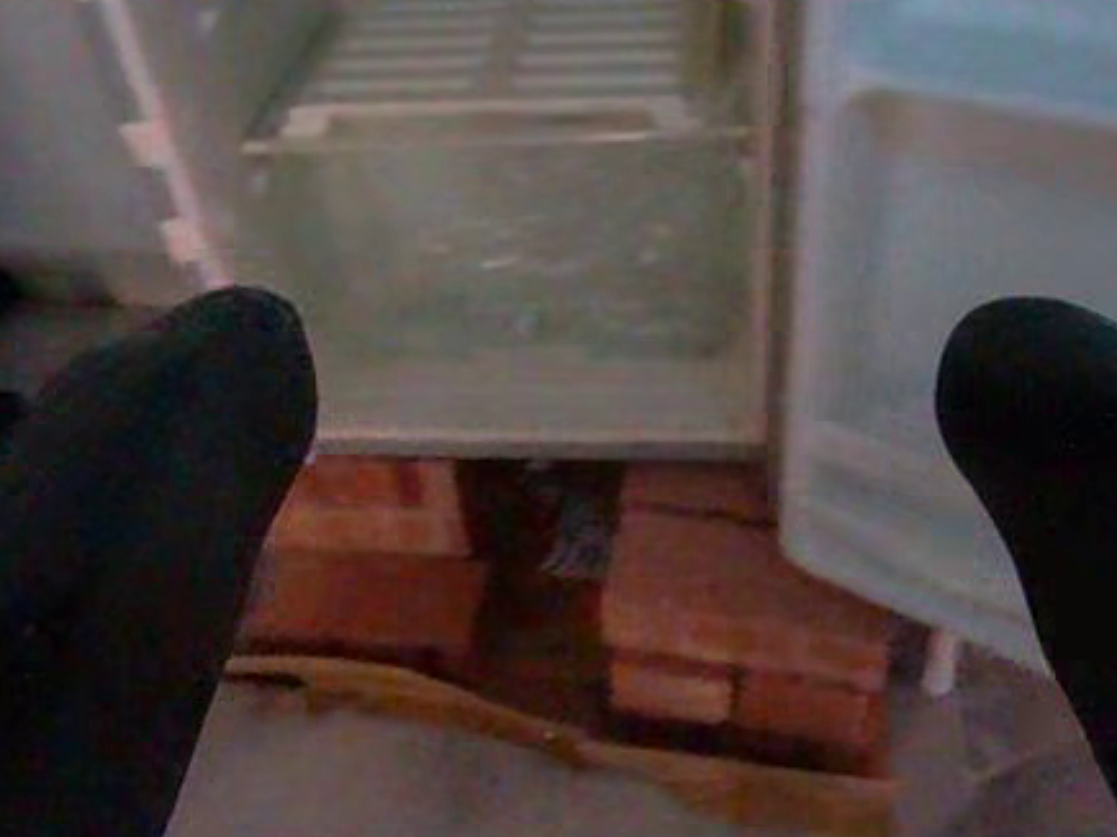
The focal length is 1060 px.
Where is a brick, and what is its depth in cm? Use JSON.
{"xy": [707, 591], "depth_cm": 76.3}
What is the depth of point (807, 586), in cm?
75.6
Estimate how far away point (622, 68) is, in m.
0.770
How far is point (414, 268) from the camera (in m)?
0.874
